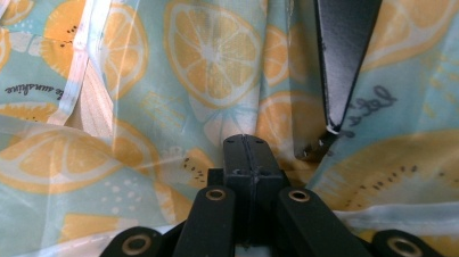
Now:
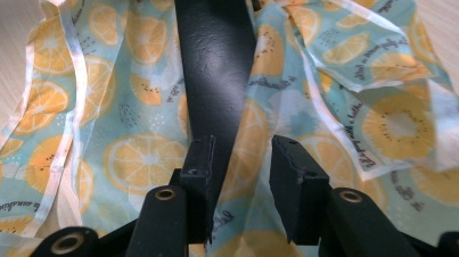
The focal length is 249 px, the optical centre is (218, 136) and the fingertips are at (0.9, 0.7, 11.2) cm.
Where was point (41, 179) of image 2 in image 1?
[63, 58]
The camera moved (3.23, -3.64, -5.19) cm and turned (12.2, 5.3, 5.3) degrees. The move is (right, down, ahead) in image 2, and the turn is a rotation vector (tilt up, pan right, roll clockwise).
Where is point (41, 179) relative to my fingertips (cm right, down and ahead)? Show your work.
In image 1: (63, 58)
Lens distortion: small
With the camera's turn undone = (63, 58) rotated by (-12.2, -5.3, -5.3) degrees = (31, 126)
Shift in y = 126 − 179 = -53 px
Pixels from centre = 126 − 136 = -10 px
Depth = (focal length × move down − pixels from centre × move ahead) / shift = (249 × (-3.64) − (-10) × (-5.19)) / (-53) = (-906.36 − 51.9) / (-53) = -958.26 / (-53) = 18.1 cm
Right of the camera ≈ -13.0 cm
Down from the camera ≈ 3.2 cm
From the fingertips = (right, down, depth) − fingertips = (-13.0, 3.2, 18.1) − (0.9, 0.7, 11.2) = (-13.9, 2.5, 6.9) cm
If I closed now, would that point be between the fingertips? no
